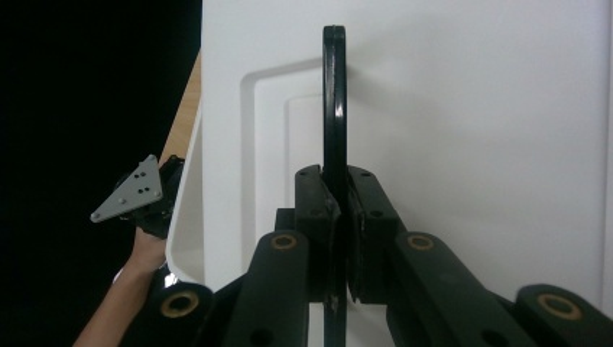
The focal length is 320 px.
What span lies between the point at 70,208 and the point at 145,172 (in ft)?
2.691

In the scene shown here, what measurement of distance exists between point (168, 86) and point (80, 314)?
34.31 inches

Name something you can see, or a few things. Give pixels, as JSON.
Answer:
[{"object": "black handle", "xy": [333, 109]}]

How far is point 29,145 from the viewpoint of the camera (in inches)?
33.38

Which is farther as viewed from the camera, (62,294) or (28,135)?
(62,294)

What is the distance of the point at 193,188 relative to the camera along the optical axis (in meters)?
0.312

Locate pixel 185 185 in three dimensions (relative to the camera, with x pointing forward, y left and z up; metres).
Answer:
(0.307, 0.118, -0.012)

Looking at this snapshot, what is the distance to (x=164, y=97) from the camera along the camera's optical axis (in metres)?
1.016

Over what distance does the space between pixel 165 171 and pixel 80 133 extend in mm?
707

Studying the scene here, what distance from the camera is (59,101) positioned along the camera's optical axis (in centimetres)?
85.3

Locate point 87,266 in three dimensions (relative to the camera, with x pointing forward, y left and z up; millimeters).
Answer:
(1063, 745, -320)

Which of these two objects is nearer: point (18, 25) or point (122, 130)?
point (18, 25)

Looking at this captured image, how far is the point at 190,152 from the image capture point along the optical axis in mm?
305

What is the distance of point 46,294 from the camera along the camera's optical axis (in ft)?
3.334

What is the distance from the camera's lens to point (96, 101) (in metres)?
0.903

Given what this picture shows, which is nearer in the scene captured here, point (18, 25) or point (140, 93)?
point (18, 25)

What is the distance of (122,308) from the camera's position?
44.8 cm

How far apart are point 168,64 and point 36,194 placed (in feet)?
1.761
